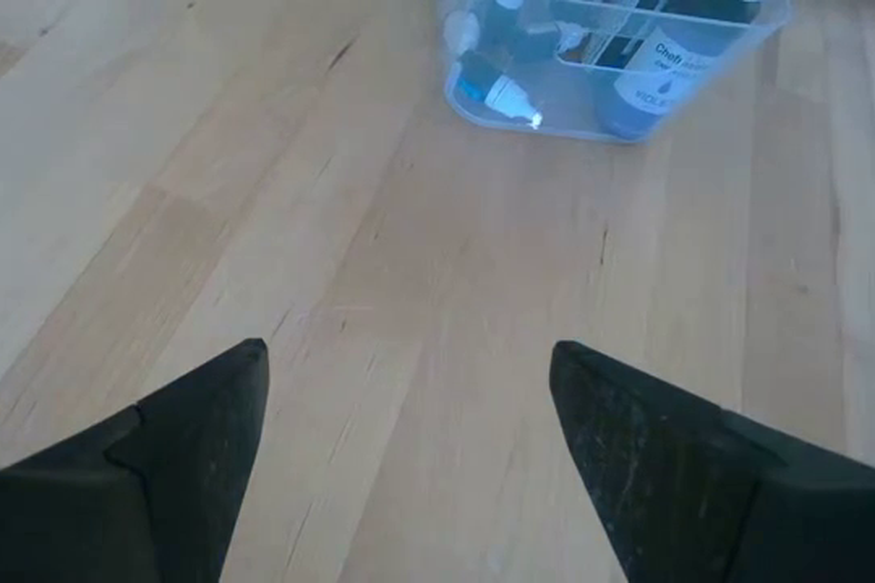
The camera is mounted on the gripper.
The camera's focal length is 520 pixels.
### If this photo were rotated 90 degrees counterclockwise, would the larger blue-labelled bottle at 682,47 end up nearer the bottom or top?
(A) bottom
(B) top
(B)

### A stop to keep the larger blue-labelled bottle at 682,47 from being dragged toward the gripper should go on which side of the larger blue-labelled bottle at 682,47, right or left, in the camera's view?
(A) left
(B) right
(A)

